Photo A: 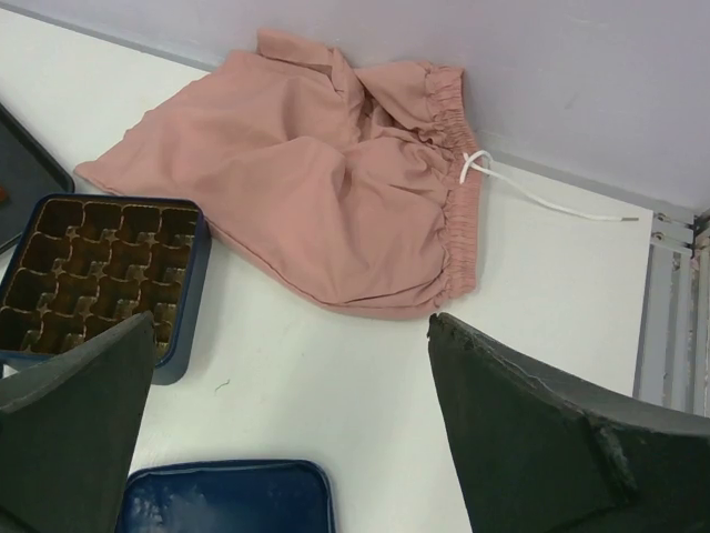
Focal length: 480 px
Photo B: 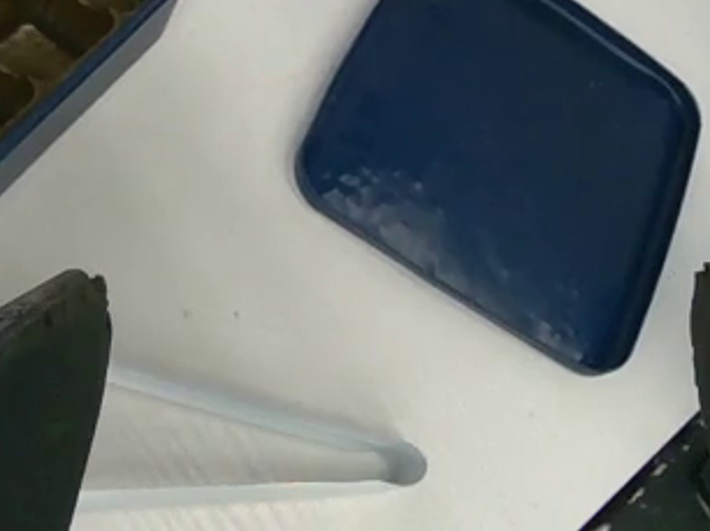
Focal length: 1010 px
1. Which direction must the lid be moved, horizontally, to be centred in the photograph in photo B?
left
